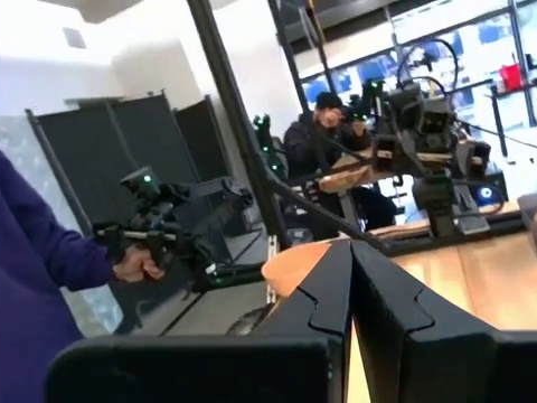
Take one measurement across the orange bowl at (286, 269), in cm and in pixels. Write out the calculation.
True span: about 12.8 cm
Edges: (270, 286), (313, 243)
Span in pixels = sqrt((313 - 270)^2 + (286 - 243)^2) = 61 px
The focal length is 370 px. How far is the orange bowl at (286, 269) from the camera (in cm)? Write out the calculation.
Distance = focal length * true span / span in pixels = 370 * 12.8 / 61 = 77.6 cm
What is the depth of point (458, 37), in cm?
438.0
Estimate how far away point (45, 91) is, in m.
3.270
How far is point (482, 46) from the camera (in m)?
4.337
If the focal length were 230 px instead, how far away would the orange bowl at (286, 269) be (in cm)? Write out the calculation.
Distance = focal length * true span / span in pixels = 230 * 12.8 / 61 = 48.3 cm
